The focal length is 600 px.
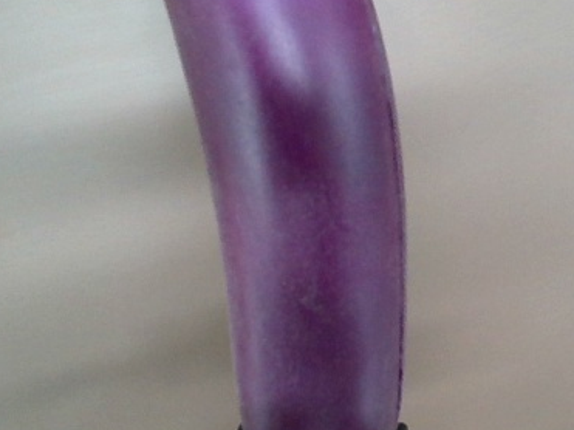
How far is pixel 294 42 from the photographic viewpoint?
9.6cm

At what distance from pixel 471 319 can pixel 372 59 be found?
0.584 feet

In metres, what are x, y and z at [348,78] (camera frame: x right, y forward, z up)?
(0.010, 0.099, 0.023)

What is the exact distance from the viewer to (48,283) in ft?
0.77

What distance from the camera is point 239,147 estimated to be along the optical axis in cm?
10.4

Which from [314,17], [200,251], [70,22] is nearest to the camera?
[314,17]

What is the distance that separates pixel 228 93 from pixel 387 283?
4.6 centimetres

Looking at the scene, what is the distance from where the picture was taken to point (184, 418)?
0.825 ft

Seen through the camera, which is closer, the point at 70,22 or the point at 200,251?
the point at 70,22

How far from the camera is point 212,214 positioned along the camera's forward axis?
9.23 inches

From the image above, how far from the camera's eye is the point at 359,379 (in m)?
0.12

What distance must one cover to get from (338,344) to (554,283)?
0.576 ft

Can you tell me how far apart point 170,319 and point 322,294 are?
0.476ft

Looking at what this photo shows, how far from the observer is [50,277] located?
0.23m

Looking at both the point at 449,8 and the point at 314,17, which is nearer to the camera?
the point at 314,17

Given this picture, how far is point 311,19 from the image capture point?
3.76 inches

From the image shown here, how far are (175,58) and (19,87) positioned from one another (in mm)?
54

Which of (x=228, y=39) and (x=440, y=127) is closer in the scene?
(x=228, y=39)

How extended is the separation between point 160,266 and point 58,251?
0.04 meters

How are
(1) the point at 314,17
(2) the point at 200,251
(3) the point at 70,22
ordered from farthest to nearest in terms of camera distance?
(2) the point at 200,251
(3) the point at 70,22
(1) the point at 314,17

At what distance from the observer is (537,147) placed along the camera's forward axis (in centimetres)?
23.8

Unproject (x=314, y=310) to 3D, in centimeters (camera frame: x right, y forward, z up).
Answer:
(0.5, 11.0, -1.8)

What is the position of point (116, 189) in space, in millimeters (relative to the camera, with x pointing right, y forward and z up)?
(-62, 230, 9)
